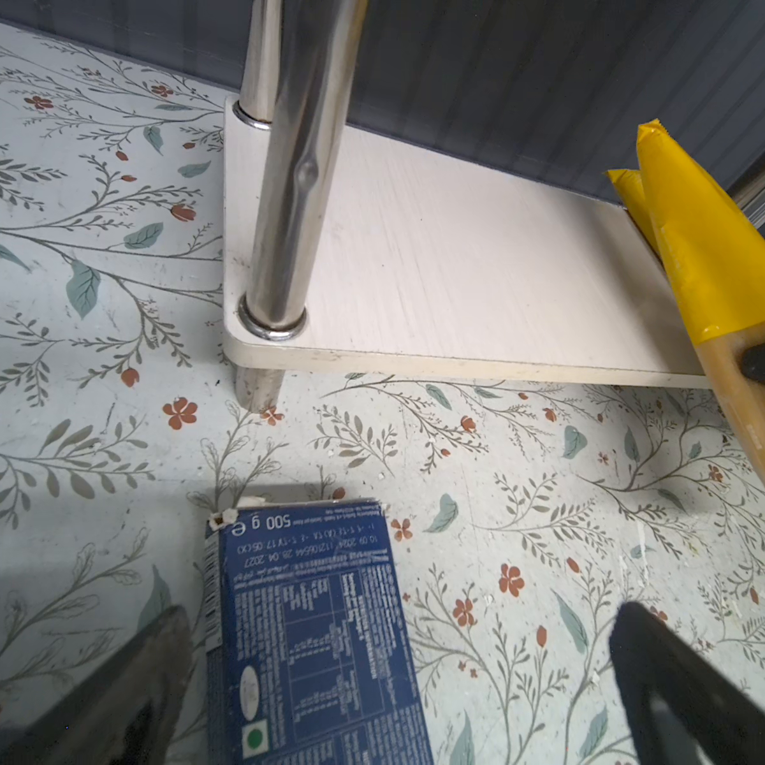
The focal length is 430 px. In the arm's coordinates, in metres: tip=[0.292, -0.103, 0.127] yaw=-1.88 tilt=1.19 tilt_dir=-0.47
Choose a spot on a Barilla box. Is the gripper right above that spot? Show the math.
Barilla box: pixel (313, 681)
Going straight down, the gripper lands at: (320, 676)
Gap right in the picture ≈ -0.003 m
Gap up in the picture ≈ -0.002 m
Picture right, in the arm's axes = (cos(yaw), sin(yaw)) = (cos(-1.88), sin(-1.88)) = (-0.304, -0.953)
Picture up, in the arm's axes = (-sin(yaw), cos(yaw)) = (0.953, -0.304)
Move = gap right * picture right + gap up * picture up = -0.003 * (-0.304, -0.953) + (-0.002) * (0.953, -0.304) = (-0.001, 0.003) m
Target = tip + move = (0.292, -0.103) + (-0.001, 0.003) = (0.291, -0.100) m
Distance to move = sqrt((-0.001)^2 + 0.003^2) = 0.003 m
Lined up (within 0.02 m)? 0.003 < 0.02, so yes
